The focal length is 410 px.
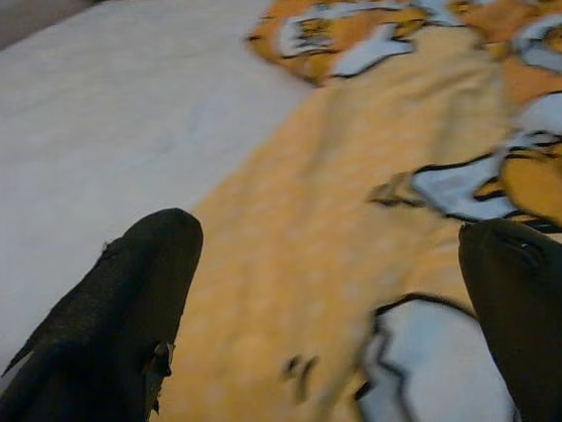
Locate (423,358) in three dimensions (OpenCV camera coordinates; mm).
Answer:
(83, 86, 238)

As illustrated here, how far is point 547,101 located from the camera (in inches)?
16.10

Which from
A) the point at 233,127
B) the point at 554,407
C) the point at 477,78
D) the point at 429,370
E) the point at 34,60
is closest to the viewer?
the point at 554,407

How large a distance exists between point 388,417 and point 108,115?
1.924ft

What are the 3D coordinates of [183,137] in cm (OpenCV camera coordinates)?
(-12.5, -9.5, 53.9)

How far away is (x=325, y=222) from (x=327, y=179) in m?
0.049

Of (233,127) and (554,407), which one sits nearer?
(554,407)

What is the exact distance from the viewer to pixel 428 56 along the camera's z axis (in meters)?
0.402

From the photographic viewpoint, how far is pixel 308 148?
38.9 cm

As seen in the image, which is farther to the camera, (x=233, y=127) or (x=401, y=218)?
(x=233, y=127)

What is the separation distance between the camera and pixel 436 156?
0.334 m

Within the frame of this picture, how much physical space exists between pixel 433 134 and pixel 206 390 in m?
0.268

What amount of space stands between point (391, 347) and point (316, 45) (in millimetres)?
442

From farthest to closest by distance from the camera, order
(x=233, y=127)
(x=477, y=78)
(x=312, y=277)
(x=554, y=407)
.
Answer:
(x=233, y=127) > (x=477, y=78) > (x=312, y=277) > (x=554, y=407)

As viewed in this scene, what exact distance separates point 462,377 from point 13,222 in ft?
1.578

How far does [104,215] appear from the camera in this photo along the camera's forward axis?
1.470 feet

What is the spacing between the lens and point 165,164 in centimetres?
49.8

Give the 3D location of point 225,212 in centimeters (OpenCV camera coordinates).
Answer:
(-4.9, 0.1, 37.3)

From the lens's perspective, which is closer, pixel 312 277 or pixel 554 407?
pixel 554 407

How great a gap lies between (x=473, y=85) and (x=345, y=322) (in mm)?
260

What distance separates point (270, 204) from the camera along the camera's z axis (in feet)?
1.194

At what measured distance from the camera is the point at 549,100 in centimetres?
41.0

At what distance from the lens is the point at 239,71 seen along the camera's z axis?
67.2 cm
